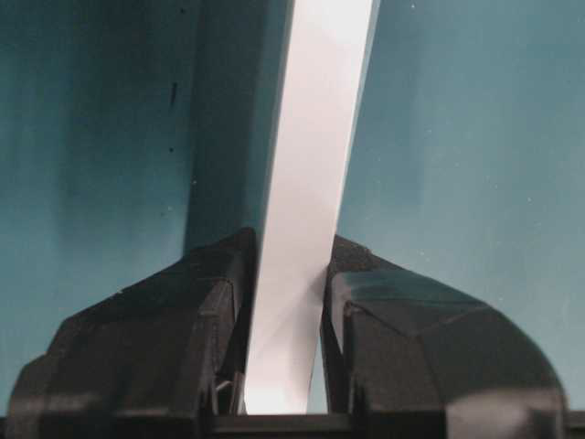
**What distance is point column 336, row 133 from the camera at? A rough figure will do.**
Somewhere near 4 in.

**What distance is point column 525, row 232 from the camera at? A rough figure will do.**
Somewhere near 7 in.

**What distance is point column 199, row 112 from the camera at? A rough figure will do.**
Somewhere near 6 in.

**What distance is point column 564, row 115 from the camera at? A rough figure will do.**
Somewhere near 7 in.

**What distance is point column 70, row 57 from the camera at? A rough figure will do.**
Somewhere near 6 in.

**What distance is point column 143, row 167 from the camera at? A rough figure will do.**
Somewhere near 6 in.

